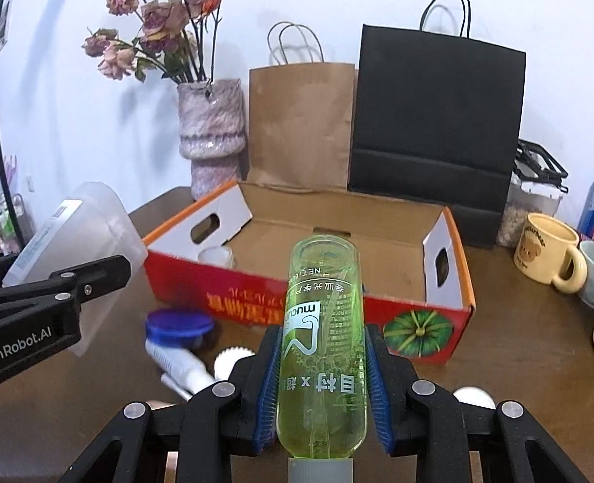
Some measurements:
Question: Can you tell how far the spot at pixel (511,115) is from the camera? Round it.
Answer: 32 cm

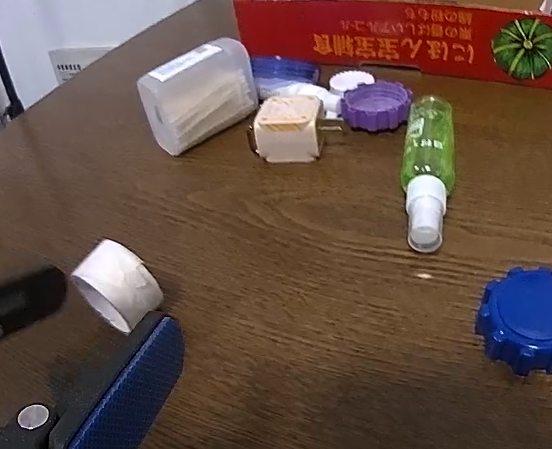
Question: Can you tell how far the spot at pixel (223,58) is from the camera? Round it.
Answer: 34 cm

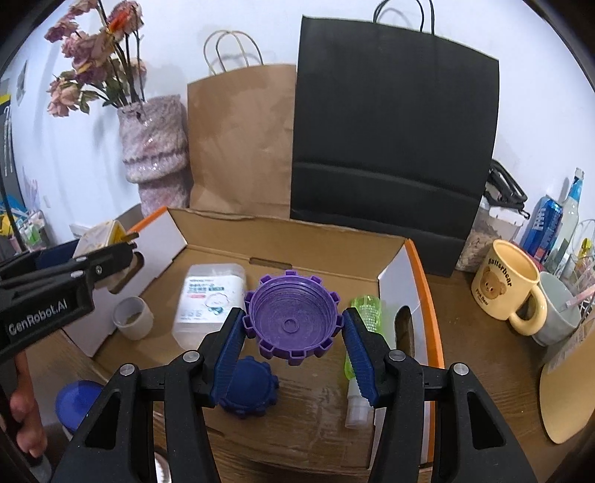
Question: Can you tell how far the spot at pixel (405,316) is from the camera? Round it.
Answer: 18 cm

